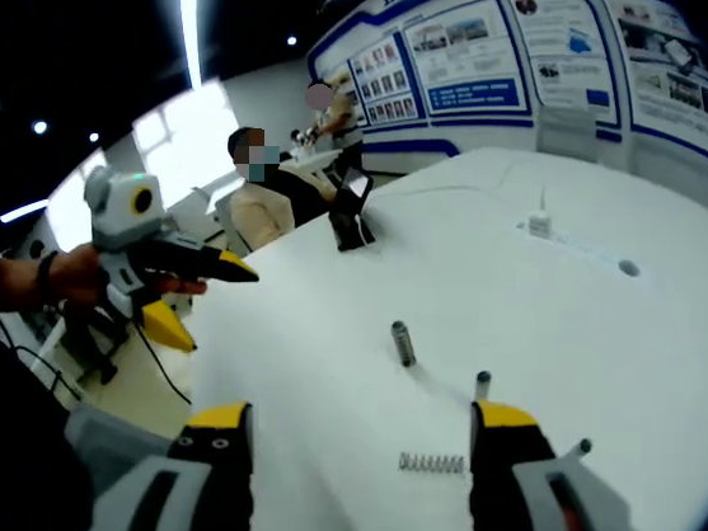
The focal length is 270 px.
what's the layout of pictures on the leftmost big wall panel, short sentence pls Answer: It has small portrait-style photos arranged in rows like a grid.
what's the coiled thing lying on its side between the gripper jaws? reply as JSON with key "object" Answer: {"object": "spring"}
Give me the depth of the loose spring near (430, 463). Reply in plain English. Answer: Roughly 16.4 centimeters.
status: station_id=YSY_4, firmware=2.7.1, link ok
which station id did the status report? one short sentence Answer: The station id is YSY_4.
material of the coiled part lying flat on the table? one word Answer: Metal
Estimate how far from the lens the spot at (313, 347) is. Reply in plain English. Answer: I'd say 32.0 centimeters.
